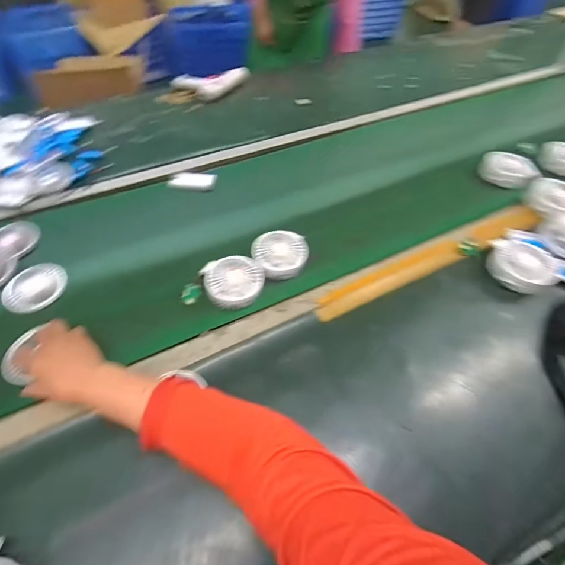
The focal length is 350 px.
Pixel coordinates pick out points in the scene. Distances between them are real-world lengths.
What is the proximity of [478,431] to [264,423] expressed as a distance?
1.001 ft

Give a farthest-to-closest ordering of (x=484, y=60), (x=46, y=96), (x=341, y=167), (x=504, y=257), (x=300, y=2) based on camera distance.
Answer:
(x=300, y=2) > (x=484, y=60) > (x=46, y=96) > (x=341, y=167) > (x=504, y=257)

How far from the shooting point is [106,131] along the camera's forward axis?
0.813 metres

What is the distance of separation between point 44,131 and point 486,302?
3.233 feet

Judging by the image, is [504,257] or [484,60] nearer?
[504,257]

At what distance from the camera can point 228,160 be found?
2.519ft

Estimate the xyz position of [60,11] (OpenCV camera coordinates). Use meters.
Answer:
(-1.359, -1.656, 1.922)

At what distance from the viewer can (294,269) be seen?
591 mm

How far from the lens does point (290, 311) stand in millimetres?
565

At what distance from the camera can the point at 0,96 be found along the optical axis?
75.73 inches

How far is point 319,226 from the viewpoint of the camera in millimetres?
739

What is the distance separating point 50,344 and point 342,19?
171.3 cm

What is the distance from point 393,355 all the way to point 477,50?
4.246 ft

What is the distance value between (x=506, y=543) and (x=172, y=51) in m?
2.635

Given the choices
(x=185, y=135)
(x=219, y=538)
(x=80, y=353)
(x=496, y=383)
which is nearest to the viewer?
(x=219, y=538)

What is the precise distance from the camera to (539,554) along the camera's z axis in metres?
0.419

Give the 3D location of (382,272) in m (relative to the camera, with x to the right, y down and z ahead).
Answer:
(0.171, -0.020, 0.622)

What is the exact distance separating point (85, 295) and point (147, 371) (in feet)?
0.699

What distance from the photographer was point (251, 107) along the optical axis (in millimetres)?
938

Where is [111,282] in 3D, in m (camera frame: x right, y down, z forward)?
(-0.318, -0.001, 0.620)

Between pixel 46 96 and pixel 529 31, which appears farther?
pixel 529 31

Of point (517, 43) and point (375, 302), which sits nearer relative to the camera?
point (375, 302)

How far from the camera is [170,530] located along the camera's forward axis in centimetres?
40.6
